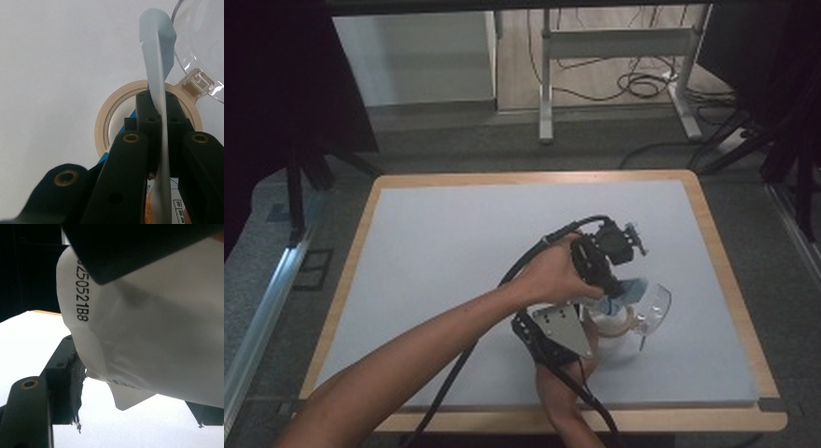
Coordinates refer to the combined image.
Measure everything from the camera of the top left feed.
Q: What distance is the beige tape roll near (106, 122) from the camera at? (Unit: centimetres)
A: I'd estimate 14.8 cm.
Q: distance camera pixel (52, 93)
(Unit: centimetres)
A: Maybe 24.8 cm.
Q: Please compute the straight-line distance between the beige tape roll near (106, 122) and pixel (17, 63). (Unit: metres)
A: Just about 0.162 m.
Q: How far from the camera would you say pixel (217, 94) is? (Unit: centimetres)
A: Around 12.6 cm.
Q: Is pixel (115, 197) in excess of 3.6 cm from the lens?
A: yes
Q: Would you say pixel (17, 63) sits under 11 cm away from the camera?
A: no
